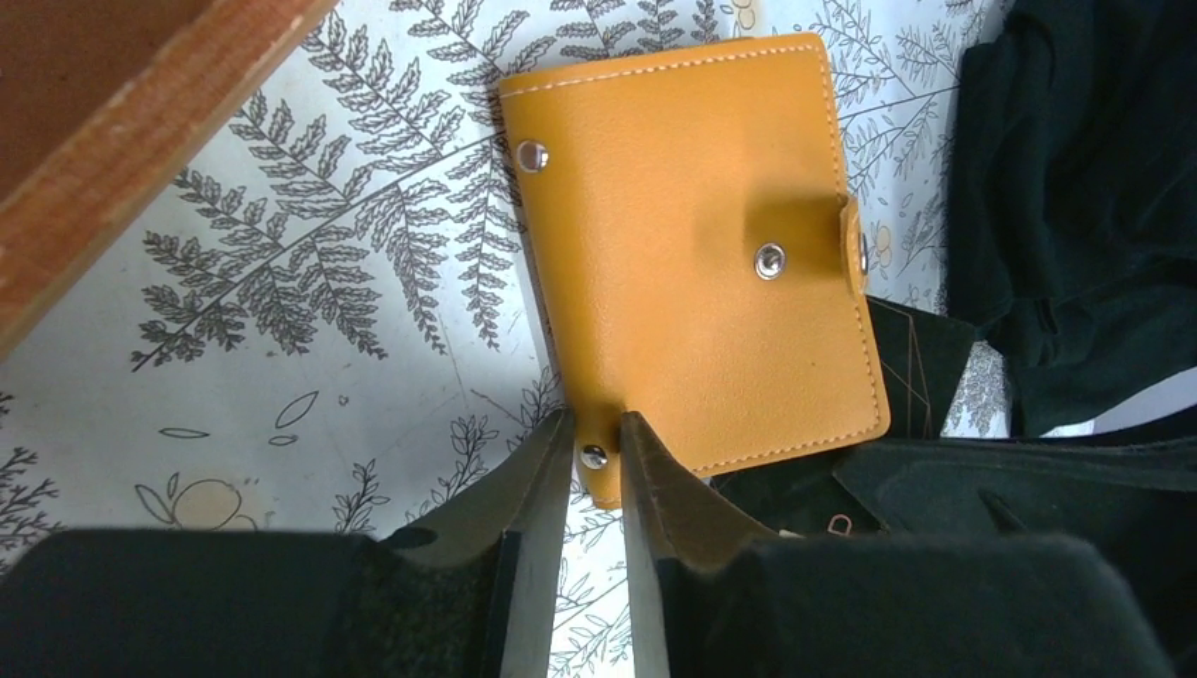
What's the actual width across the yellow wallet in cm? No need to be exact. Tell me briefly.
The yellow wallet measures 8 centimeters across.

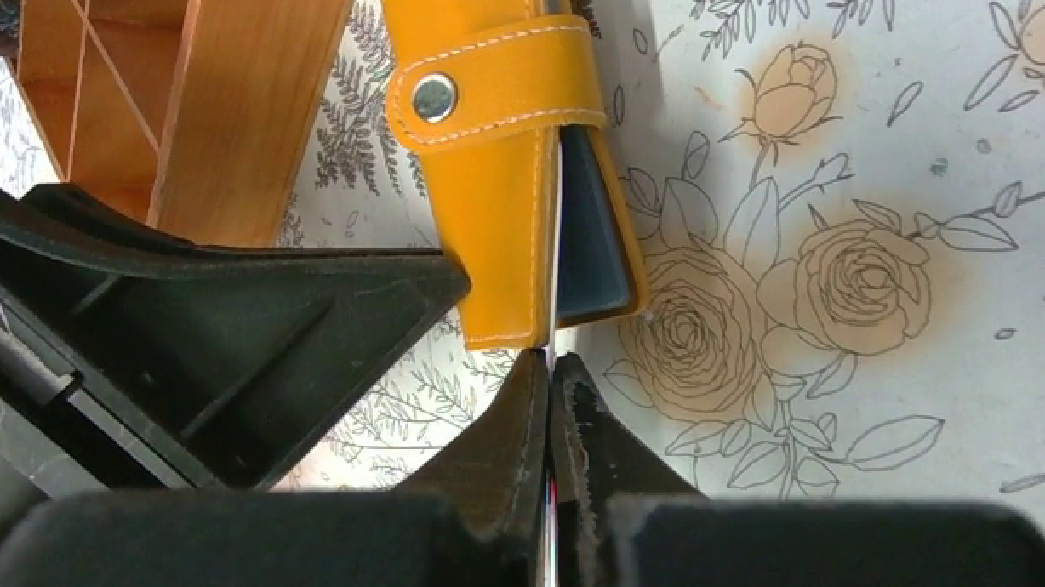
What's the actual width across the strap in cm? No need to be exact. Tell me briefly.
The strap measures 2 centimeters across.

